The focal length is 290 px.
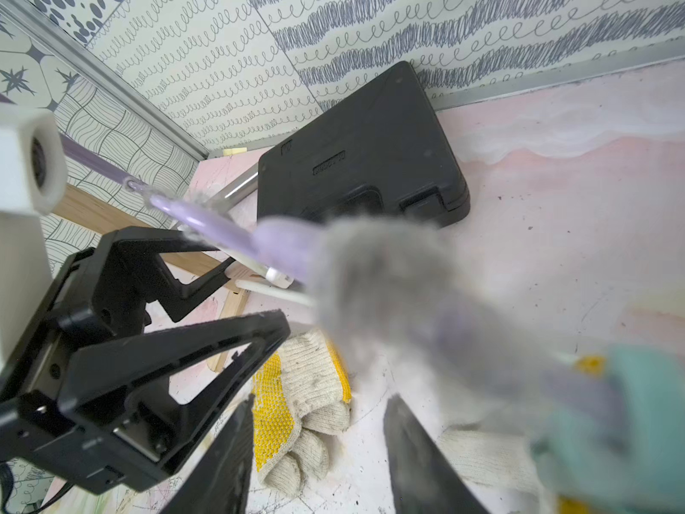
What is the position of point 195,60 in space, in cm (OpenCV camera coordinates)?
(-23.8, -29.7, 43.8)

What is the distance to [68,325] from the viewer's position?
0.11m

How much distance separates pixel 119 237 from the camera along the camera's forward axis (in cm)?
15.4

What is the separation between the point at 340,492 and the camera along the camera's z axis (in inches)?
10.19

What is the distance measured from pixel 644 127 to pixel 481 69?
163 millimetres

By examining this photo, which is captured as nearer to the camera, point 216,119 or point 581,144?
point 581,144

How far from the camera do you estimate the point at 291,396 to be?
29.0 cm

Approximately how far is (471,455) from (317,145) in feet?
1.04

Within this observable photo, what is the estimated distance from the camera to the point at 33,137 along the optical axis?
0.09m

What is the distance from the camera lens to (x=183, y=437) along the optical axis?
12.0 cm

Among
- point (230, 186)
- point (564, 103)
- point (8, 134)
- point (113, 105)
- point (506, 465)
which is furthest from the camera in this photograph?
point (113, 105)

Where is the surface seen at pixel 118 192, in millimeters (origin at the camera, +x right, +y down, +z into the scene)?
(-471, -127, 557)

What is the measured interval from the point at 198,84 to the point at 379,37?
1.102 ft

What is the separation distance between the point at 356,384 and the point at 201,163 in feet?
1.96

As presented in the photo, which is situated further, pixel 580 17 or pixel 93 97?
pixel 93 97

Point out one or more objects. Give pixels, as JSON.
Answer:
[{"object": "teal clip", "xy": [629, 423]}]

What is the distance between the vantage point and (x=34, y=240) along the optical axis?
109mm

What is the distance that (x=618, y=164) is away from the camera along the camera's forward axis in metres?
0.25
